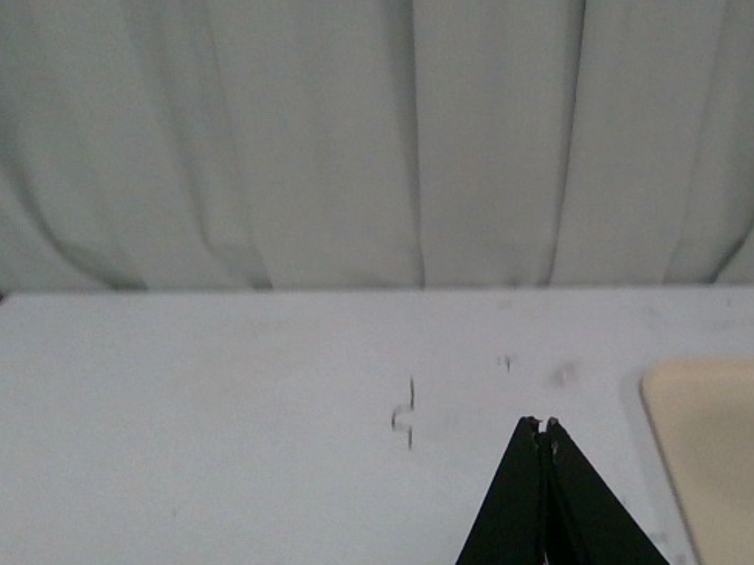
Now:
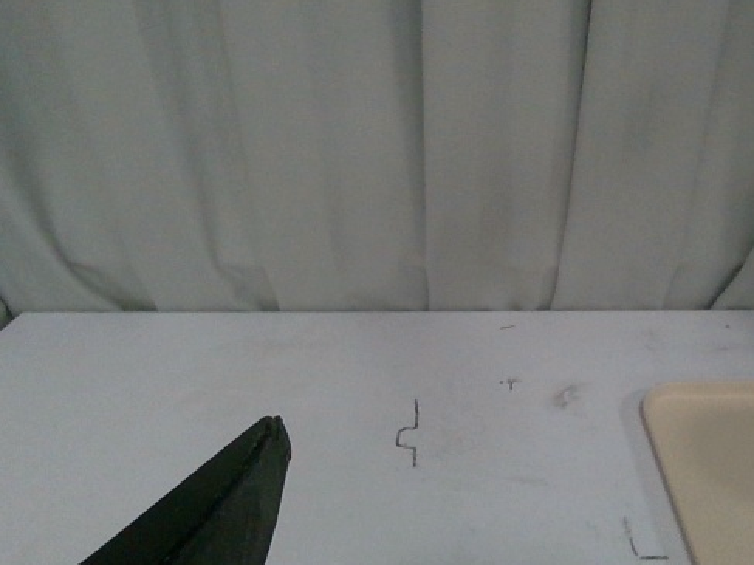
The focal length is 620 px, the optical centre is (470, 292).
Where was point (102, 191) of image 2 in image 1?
[87, 168]
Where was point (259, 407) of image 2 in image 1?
[251, 389]
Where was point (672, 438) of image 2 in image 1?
[672, 417]
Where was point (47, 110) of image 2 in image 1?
[25, 84]
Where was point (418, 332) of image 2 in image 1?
[414, 310]
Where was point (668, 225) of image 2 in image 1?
[668, 199]
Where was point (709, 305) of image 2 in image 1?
[712, 279]
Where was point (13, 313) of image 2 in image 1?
[1, 293]
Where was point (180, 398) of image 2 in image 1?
[171, 379]
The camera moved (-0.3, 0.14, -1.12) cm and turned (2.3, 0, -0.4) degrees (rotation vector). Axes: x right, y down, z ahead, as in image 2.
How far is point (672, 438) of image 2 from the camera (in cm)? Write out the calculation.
Match in image 1: (672, 417)
Lens distortion: small
Corrected for the turn = (672, 417) rotated by (-2.3, 0, 0.4) degrees = (673, 445)
Parallax in y = 445 - 438 = 7 px, too small to triangulate
Depth by eye ≈ 45.1 cm
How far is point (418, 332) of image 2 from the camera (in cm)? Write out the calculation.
Match in image 1: (414, 310)
Lens distortion: small
Corrected for the turn = (414, 310) rotated by (-2.3, 0, 0.4) degrees = (414, 335)
Parallax in x = 414 - 418 = -4 px, too small to triangulate
Depth by eye ≈ 56.6 cm
